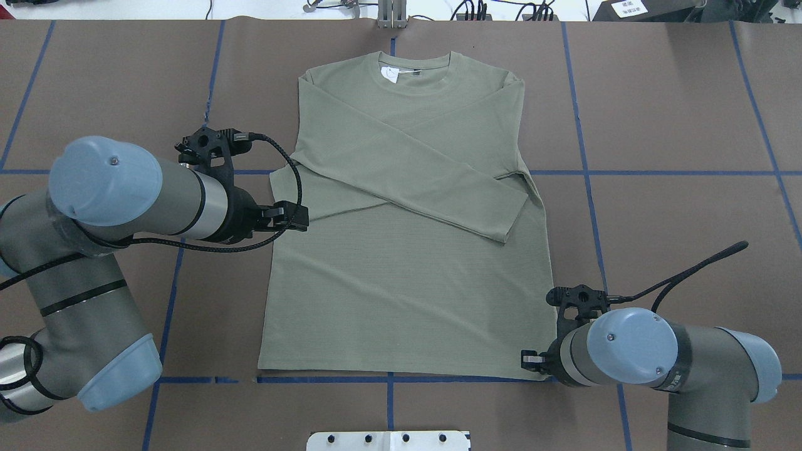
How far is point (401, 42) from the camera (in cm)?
102.1
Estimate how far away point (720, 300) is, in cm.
81.5
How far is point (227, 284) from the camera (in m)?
0.81
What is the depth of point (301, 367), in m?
0.76
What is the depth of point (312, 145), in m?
0.90
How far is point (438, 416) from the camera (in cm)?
73.7
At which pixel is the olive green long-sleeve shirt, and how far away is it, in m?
(411, 216), 0.865 m
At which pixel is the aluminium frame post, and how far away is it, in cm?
(391, 14), 99.1 cm
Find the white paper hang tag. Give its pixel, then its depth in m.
(389, 72), 0.980 m
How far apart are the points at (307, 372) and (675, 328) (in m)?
0.56
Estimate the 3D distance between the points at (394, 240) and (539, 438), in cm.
42.2
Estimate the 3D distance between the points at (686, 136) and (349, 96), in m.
0.73
